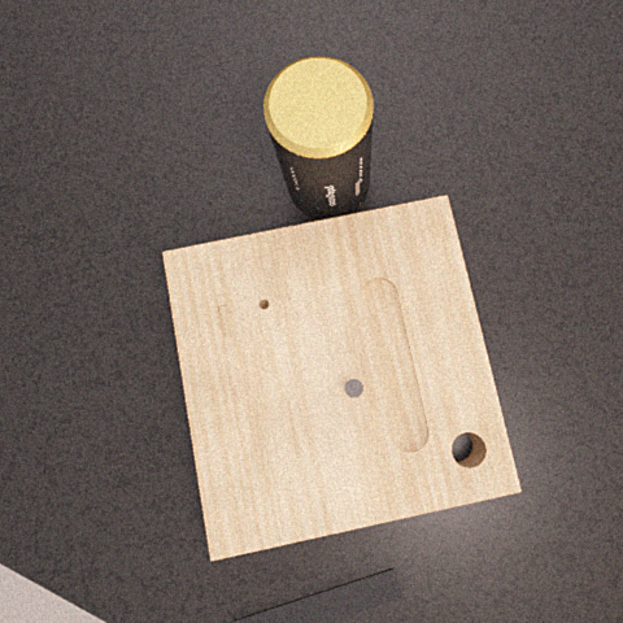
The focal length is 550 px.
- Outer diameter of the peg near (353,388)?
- About 0.013 m
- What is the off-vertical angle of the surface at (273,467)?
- About 90 degrees
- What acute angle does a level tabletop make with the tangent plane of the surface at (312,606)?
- About 0 degrees
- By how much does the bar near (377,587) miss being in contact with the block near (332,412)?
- About 0.041 m
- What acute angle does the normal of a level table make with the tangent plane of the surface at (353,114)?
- About 90 degrees
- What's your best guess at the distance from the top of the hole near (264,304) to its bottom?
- About 0.013 m
